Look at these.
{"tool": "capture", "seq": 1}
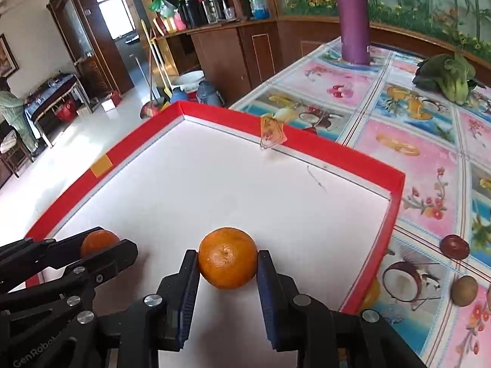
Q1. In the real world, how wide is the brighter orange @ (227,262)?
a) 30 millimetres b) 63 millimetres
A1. a)

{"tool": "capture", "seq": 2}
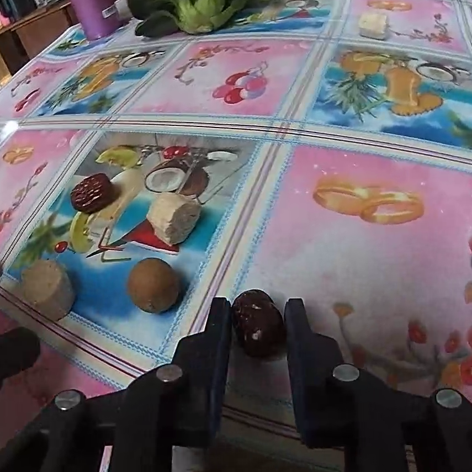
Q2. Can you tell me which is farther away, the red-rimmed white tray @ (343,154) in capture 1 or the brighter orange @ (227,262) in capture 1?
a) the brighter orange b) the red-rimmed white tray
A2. b)

